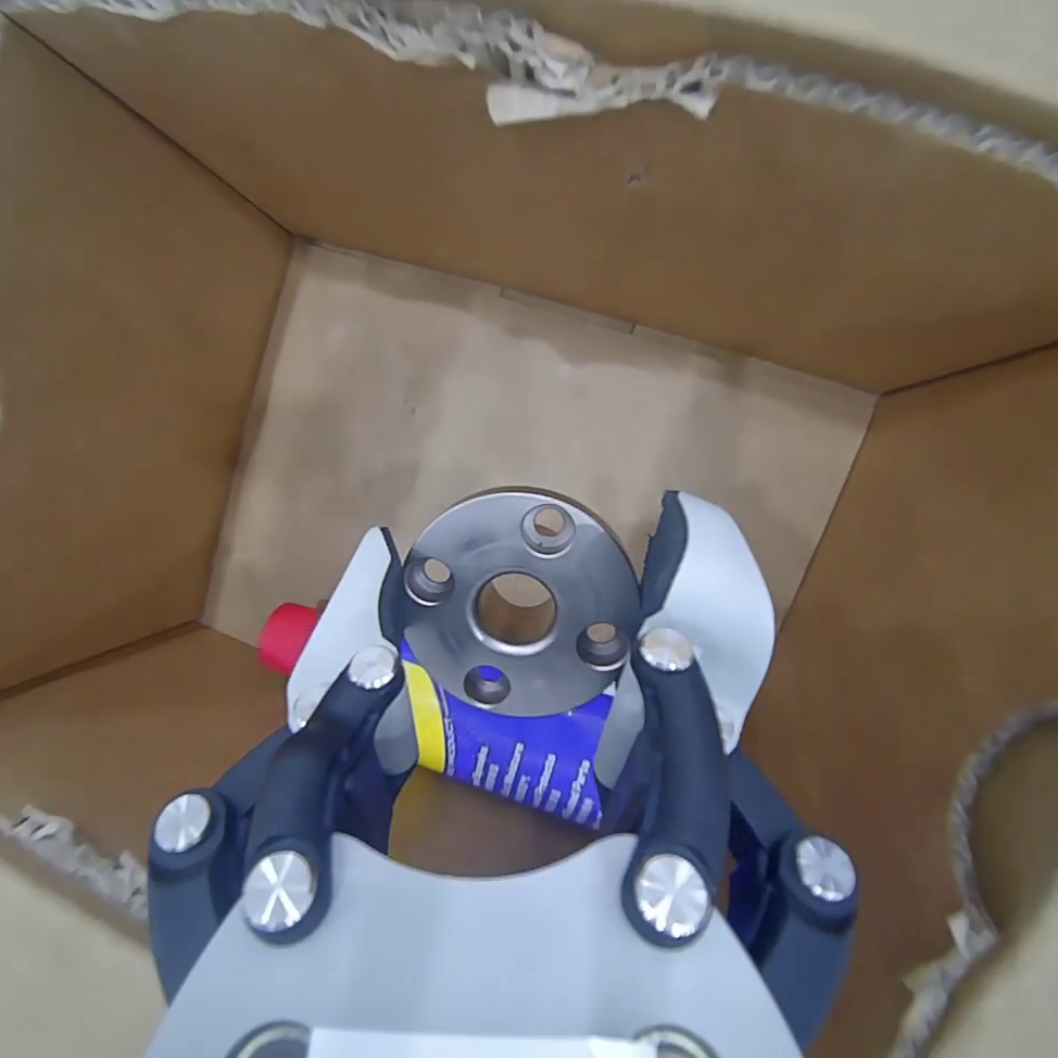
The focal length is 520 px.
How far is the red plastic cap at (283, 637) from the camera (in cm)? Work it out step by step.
Physical span ≈ 3.1 cm
Opposite edges: (267, 668), (300, 605)
Span in pixels = √((300 - 267)² + (668 - 605)²) = 71 px
Distance = focal length · physical span / span in pixels = 520 · 3.1 / 71 = 22.7 cm
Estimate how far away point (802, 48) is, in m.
0.082
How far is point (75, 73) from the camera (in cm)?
14.0
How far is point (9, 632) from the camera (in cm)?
18.3
